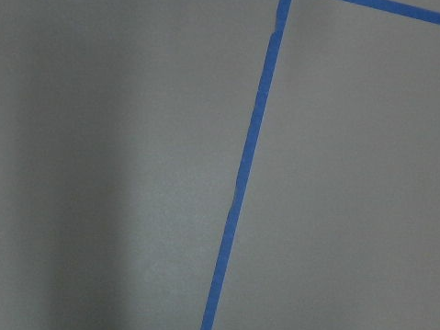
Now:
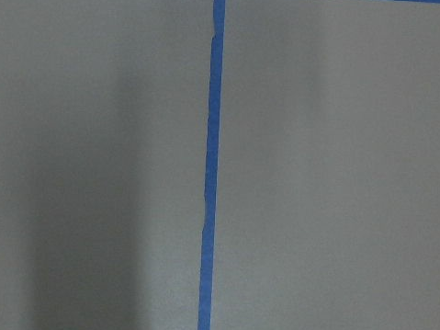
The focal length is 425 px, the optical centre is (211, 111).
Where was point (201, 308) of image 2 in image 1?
[215, 279]
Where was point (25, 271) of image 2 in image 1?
[59, 222]
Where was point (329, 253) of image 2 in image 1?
[338, 250]
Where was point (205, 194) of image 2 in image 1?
[237, 180]
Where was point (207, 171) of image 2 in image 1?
[242, 159]
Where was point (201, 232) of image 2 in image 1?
[227, 213]
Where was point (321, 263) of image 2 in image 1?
[329, 258]
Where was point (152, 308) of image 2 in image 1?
[171, 272]
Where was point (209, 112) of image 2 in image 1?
[255, 105]
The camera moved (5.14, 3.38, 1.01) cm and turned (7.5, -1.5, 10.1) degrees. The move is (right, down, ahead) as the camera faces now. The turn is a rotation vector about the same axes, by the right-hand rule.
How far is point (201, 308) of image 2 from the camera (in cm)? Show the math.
Match in image 1: (215, 279)
Lens distortion: small
Without the rotation = (215, 279) rotated by (-7.5, 1.5, -10.1) degrees = (263, 343)
Parallax in x = 263 - 201 = 62 px
Pixels from centre = 263 - 211 = 52 px
Depth = (focal length × move right - pixels from centre × move ahead) / parallax = (425 × 5.14 - 52 × 1.01) / 62 = (2184.5 - 52.52) / 62 = 2131.98 / 62 = 34.4 cm
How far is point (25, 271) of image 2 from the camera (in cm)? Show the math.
Match in image 1: (59, 222)
Lens distortion: small
Without the rotation = (59, 222) rotated by (-7.5, 1.5, -10.1) degrees = (92, 308)
Parallax in x = 92 - 25 = 67 px
Pixels from centre = 92 - 211 = -119 px
Depth = (focal length × move right - pixels from centre × move ahead) / parallax = (425 × 5.14 - (-119) × 1.01) / 67 = (2184.5 - (-120.19)) / 67 = 2304.69 / 67 = 34.4 cm
